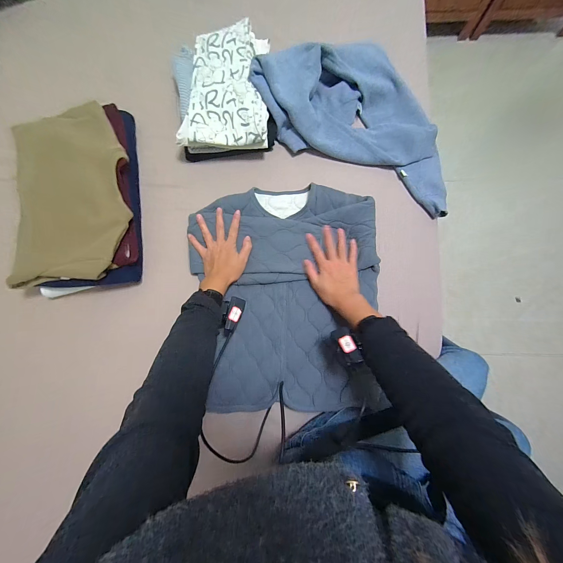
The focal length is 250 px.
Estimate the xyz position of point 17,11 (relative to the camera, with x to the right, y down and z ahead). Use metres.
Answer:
(-0.700, -0.715, 0.651)

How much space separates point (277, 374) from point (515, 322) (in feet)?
3.732

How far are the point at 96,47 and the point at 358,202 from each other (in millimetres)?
787

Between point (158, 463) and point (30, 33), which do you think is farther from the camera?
point (30, 33)

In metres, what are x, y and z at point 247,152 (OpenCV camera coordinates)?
(-0.084, -0.316, 0.603)

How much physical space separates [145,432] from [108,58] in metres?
0.893

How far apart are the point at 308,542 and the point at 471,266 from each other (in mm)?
1287

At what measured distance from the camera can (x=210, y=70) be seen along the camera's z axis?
1.790 ft

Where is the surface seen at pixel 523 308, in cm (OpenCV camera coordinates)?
(102.3, 11.6, 103.9)

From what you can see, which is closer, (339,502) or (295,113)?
(339,502)

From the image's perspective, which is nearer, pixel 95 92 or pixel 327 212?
pixel 327 212

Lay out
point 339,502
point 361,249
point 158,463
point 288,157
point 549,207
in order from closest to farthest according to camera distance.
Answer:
point 339,502 < point 158,463 < point 361,249 < point 288,157 < point 549,207

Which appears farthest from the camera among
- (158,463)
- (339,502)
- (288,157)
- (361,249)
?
(288,157)

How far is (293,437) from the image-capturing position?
18.59 inches

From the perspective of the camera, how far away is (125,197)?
534 millimetres

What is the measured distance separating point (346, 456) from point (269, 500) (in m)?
0.211

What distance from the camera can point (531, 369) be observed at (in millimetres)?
1037

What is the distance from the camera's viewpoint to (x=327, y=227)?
542 millimetres

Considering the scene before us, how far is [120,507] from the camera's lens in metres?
0.198

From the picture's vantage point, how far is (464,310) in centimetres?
111.3

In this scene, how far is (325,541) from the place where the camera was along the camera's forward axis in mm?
184

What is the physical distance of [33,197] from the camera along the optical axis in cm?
50.7

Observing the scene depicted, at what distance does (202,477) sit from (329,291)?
1.318ft
